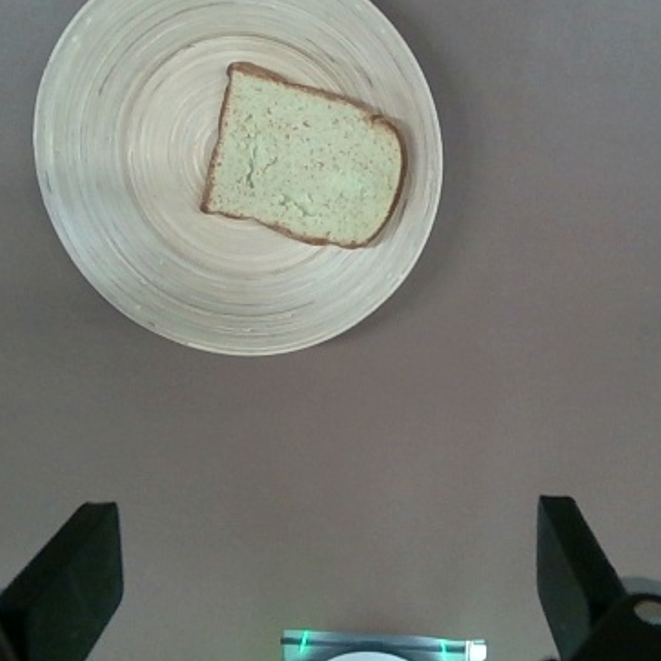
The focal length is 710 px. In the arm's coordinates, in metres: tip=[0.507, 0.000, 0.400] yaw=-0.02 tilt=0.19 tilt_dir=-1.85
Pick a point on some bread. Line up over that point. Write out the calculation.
Bread: at (303, 157)
Where the gripper would land: (387, 197)
Gap right in the image ≈ -0.062 m
Gap up in the image ≈ 0.029 m
Image right, in the arm's axes = (cos(yaw), sin(yaw)) = (cos(-0.02), sin(-0.02)) = (1.000, -0.020)
Image up, in the arm's axes = (-sin(yaw), cos(yaw)) = (0.020, 1.000)
Move = gap right × image right + gap up × image up = -0.062 × (1.000, -0.020) + 0.029 × (0.020, 1.000) = (-0.061, 0.030) m
Target = tip + move = (0.507, 0.000) + (-0.061, 0.030) = (0.446, 0.030) m
Length of the move = √((-0.061)² + 0.030²) = 0.068 m
Lined up before the move (within 0.02 m)? 0.068 ≥ 0.02, so no
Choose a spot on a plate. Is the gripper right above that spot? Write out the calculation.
Plate: at (126, 193)
Where the gripper would land: (387, 197)
Gap right in the image ≈ -0.204 m
Gap up in the image ≈ 0.000 m
Image right, in the arm's axes = (cos(yaw), sin(yaw)) = (cos(-0.02), sin(-0.02)) = (1.000, -0.020)
Image up, in the arm's axes = (-sin(yaw), cos(yaw)) = (0.020, 1.000)
Move = gap right × image right + gap up × image up = -0.204 × (1.000, -0.020) + 0.000 × (0.020, 1.000) = (-0.204, 0.004) m
Target = tip + move = (0.507, 0.000) + (-0.204, 0.004) = (0.303, 0.004) m
Length of the move = √((-0.204)² + 0.004²) = 0.204 m
Lined up (within 0.02 m)? 0.204 ≥ 0.02, so no
